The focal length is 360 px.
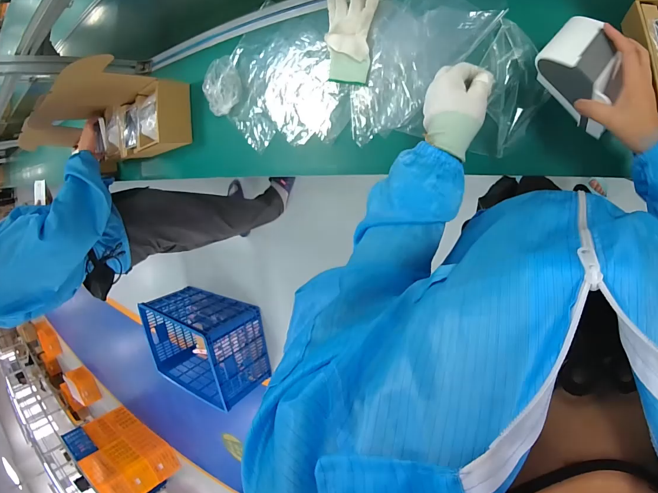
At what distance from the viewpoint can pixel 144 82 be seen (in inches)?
28.88

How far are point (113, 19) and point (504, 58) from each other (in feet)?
4.617

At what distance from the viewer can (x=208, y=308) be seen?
2.085 metres

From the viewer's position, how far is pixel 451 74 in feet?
1.171

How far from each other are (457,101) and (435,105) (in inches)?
1.00

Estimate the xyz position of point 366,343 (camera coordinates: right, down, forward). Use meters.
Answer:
(0.023, 0.063, 0.230)

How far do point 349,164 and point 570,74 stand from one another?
1.273 feet

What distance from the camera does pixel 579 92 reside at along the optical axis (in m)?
0.287

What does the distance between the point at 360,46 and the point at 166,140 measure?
49.2 centimetres

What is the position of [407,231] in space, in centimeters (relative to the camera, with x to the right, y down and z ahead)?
(8.0, -1.5, 36.8)

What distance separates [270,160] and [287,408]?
57.8 cm

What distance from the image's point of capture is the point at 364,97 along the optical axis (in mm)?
544

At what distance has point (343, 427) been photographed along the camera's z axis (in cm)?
18.8

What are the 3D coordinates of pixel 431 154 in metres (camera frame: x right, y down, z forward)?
(0.108, -0.098, 0.365)

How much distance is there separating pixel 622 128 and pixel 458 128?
0.181 m

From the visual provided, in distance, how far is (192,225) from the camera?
128.6cm

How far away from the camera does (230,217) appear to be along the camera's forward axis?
139.4 cm

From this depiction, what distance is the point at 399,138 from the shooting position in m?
0.534
